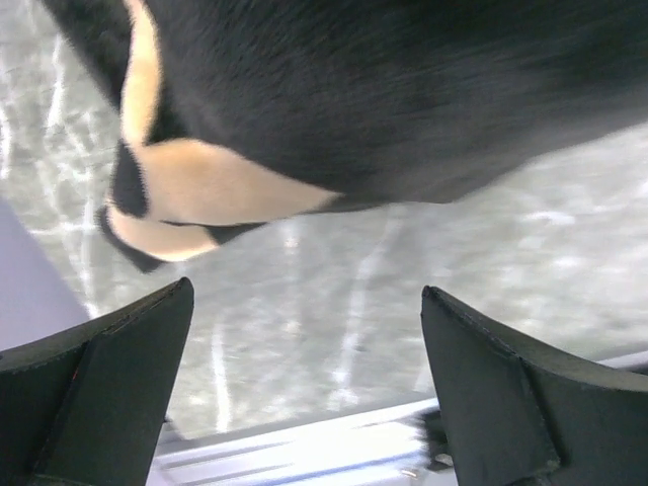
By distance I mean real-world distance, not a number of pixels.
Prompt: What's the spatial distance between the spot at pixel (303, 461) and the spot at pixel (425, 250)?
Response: 20.5 cm

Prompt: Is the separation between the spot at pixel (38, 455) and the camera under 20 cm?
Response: yes

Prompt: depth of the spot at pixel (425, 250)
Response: 21.2 cm

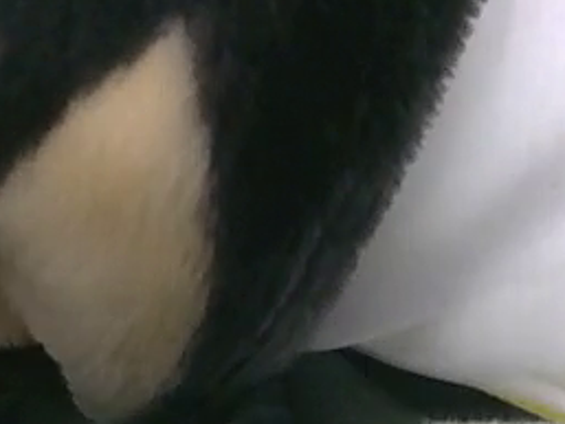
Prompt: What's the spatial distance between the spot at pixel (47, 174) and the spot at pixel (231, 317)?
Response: 2.9 cm

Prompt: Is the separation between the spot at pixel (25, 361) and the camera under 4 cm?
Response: no

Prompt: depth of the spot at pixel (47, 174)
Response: 10.4 cm

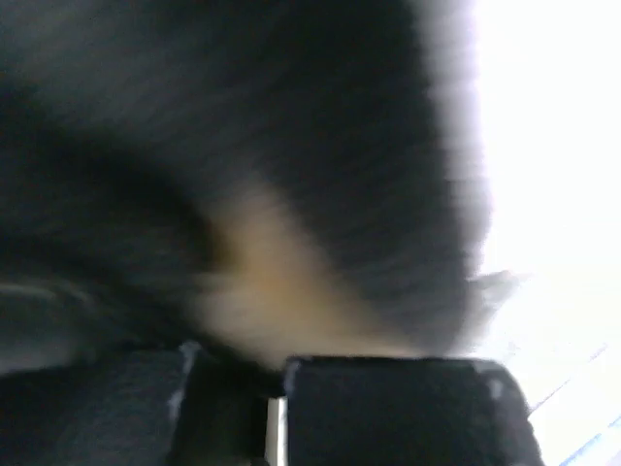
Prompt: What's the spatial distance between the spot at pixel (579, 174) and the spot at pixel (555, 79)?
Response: 4.8 cm

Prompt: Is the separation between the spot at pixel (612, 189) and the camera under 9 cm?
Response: no

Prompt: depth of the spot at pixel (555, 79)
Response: 14.8 cm

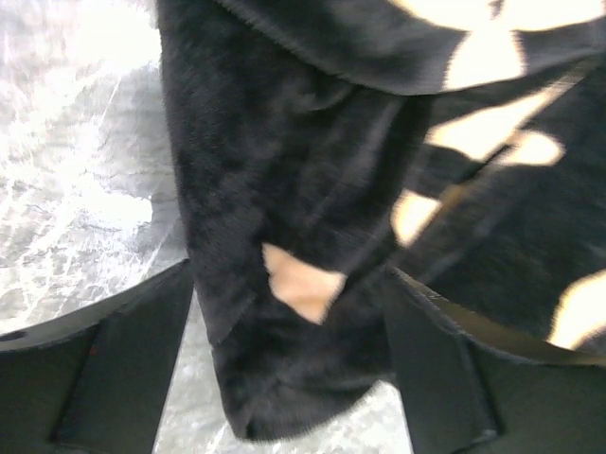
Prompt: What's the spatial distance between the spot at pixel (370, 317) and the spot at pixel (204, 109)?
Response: 13.9 cm

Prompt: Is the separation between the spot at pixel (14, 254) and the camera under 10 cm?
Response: no

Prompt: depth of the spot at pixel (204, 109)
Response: 16.2 cm

